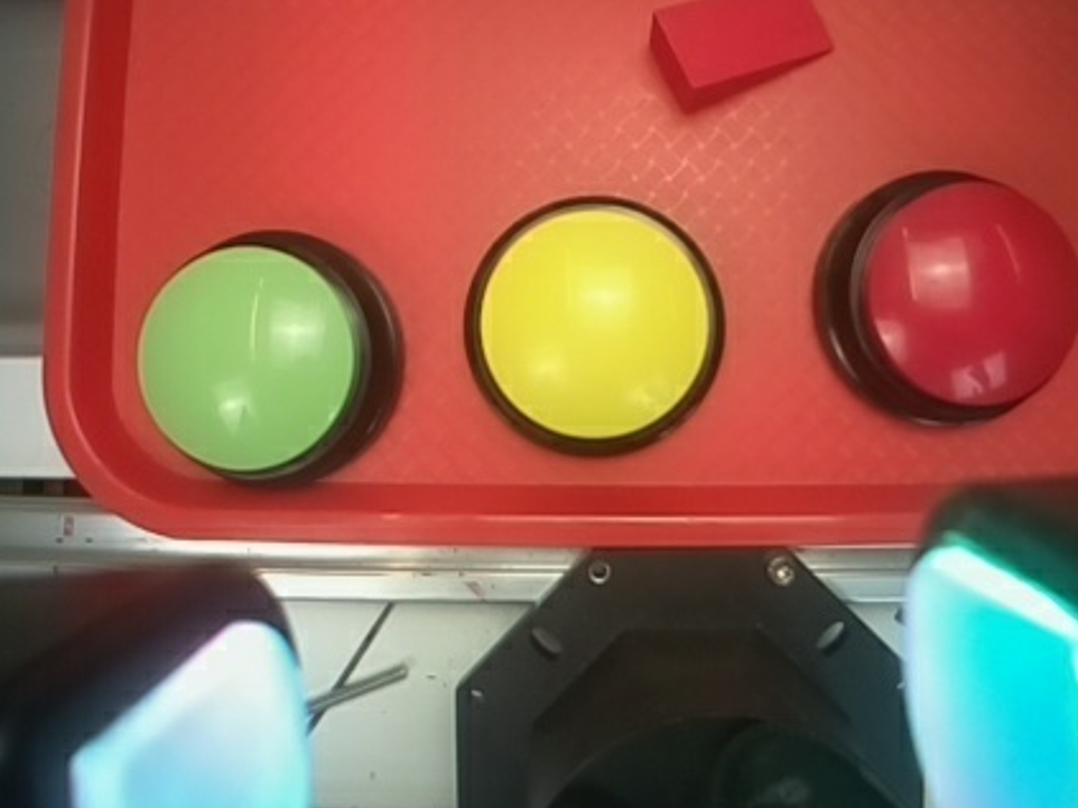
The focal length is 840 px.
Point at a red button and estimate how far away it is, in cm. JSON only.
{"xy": [954, 299], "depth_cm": 25.6}
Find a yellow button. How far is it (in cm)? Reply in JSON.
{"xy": [595, 322], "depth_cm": 25.6}
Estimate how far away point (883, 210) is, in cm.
26.8
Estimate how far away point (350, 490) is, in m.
0.283
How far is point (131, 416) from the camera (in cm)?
28.6
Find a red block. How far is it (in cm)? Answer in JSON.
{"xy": [737, 36], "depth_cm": 28.2}
